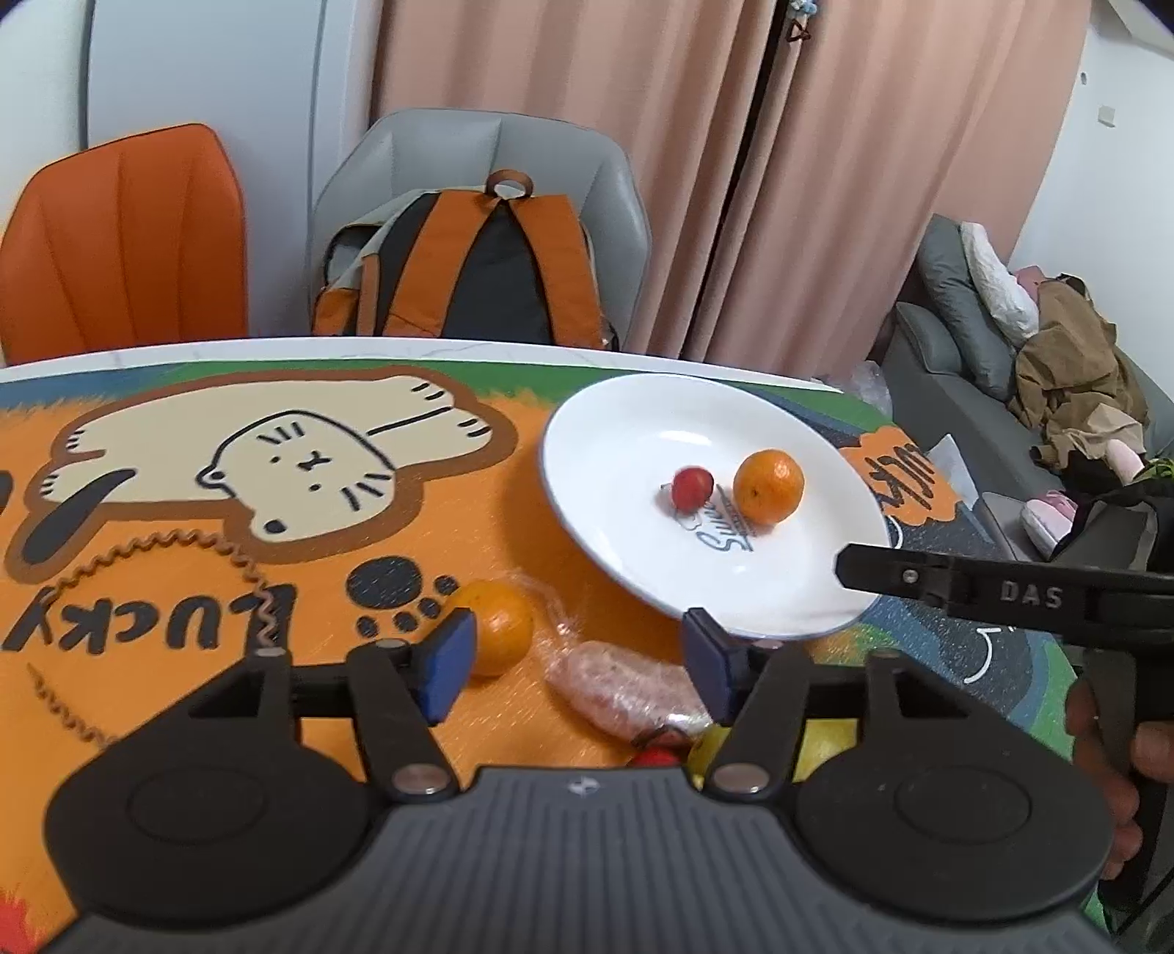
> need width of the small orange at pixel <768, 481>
Close to 44 millimeters.
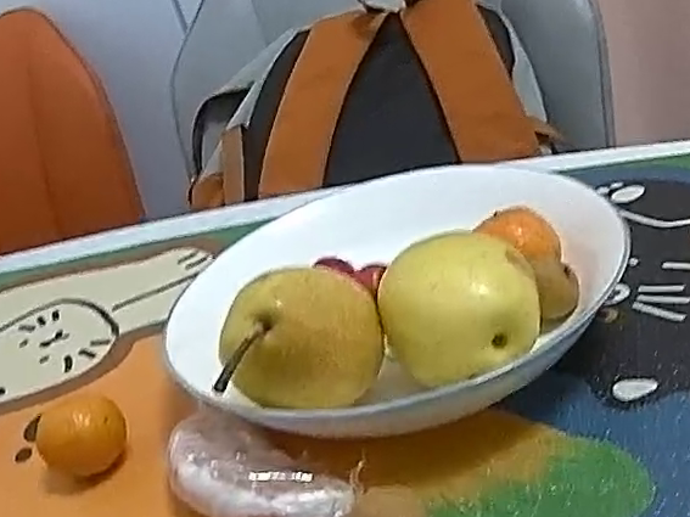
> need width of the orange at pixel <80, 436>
Close to 41 millimeters.
